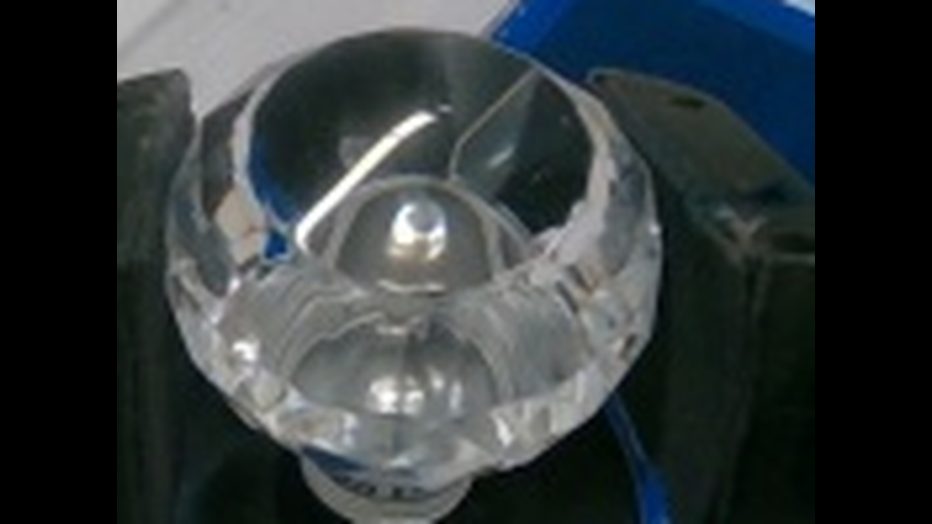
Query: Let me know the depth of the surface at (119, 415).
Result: 0.082 m.
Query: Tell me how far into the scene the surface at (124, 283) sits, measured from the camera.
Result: 0.079 m.
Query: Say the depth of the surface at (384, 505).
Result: 0.099 m.
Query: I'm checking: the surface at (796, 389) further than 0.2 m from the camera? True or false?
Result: False.
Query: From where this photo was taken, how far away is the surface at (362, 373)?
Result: 0.086 m.
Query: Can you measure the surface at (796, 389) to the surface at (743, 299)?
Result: 0.008 m.
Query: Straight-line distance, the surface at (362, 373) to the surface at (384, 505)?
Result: 0.017 m.
